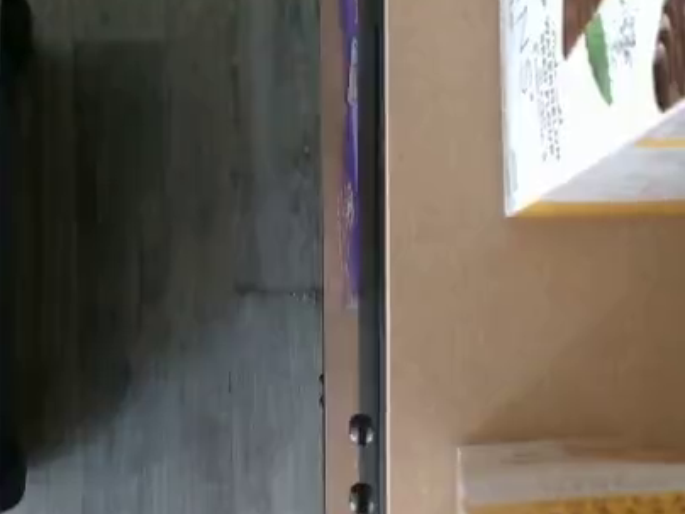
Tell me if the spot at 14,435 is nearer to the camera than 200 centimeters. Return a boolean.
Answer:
true
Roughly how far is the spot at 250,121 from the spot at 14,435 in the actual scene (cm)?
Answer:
36.7
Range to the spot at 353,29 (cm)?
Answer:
73.4
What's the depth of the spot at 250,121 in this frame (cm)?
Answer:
101.4
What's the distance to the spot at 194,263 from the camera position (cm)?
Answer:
99.7
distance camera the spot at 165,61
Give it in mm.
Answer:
1016
